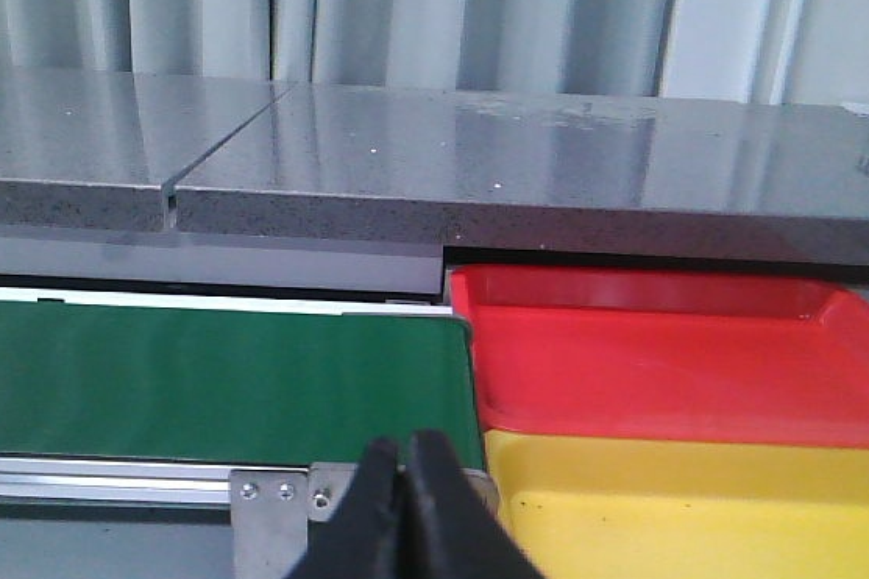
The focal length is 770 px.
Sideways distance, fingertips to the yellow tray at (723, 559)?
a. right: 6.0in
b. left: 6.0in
a

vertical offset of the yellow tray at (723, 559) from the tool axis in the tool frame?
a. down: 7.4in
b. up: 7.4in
a

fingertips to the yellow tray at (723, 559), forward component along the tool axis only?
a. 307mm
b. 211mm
b

